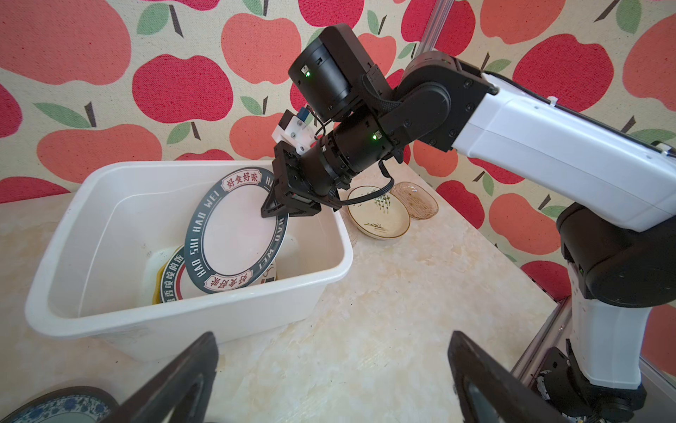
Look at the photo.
In a left-right mirrored copy of this photo, which side shows the blue flowered plate at [78, 404], right or left?
A) left
B) right
Answer: B
Suppose another picture is butted against this photo's right edge. Is the blue flowered plate at [78, 404] nearer that shared border than the opposite edge?
A) yes
B) no
Answer: B
Pulling the white plastic bin at [120, 231] to centre it in the picture: is the trailing edge its right or left side?
A) left
B) right
Answer: A
